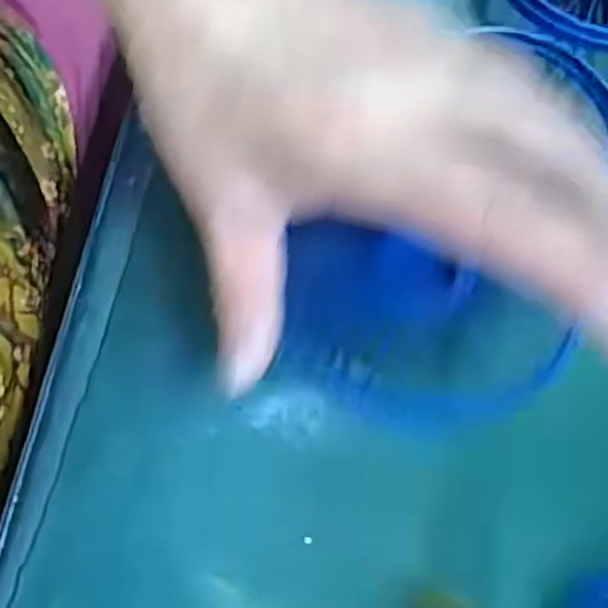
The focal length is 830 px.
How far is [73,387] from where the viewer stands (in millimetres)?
284

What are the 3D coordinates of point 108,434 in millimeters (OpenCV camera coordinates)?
(-69, 44, 288)

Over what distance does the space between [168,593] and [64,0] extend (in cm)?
34.2

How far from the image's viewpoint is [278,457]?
0.969 ft

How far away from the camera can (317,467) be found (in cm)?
29.6

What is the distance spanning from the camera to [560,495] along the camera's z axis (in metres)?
0.299

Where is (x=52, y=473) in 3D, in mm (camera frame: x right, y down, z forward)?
(-87, 57, 285)

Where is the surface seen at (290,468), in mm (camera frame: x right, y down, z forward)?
(-6, 56, 296)

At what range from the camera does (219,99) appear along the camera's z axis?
0.208 m

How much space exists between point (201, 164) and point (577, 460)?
0.168 m

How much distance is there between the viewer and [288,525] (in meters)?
0.295

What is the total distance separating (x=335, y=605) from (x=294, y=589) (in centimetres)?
1.5

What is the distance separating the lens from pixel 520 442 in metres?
0.298

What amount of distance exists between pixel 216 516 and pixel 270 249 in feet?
0.373

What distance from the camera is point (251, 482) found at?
0.967ft

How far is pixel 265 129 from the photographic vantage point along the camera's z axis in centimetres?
20.7
